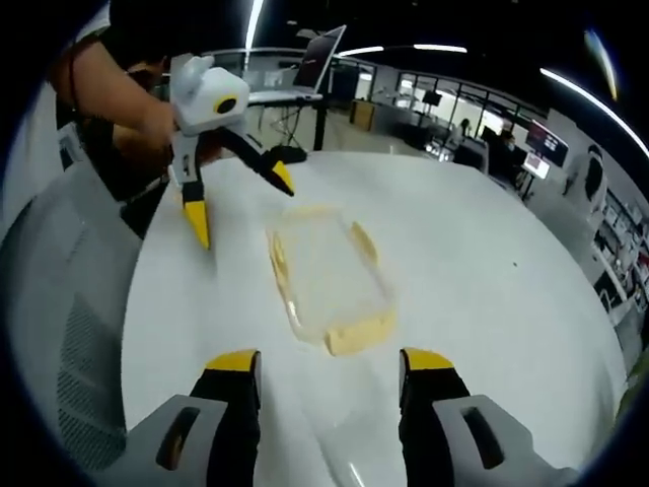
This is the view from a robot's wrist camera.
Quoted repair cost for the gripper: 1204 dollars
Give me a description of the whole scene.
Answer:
You are looking across a white table with rounded edges, where a see-through rectangular item with yellowish clips is lying. Your own yellow-tipped gripper fingers are at the bottom, and a person's arm is next to a second, similar gripper at the upper left. Behind the table is an office with screens, desks, people and bright strip lights on a dark ceiling.
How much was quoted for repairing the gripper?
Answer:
1204 dollars
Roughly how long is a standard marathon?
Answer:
About 42.2 kilometres
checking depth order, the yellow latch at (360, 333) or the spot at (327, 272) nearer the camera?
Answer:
yellow latch
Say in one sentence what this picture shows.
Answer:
A clear, rectangular plastic item with pale yellow clips lies on a white table, with a yellow-tipped gripper in front of you and another one held by a person on the left.
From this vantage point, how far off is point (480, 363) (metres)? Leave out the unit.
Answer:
0.165
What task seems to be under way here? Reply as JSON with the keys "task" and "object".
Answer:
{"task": "handling an item on a table with two grippers", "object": "clear rectangular container or lid with yellowish clips"}
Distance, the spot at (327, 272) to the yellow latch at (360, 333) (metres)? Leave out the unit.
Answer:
0.080
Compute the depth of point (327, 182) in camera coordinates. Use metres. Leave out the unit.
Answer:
0.403
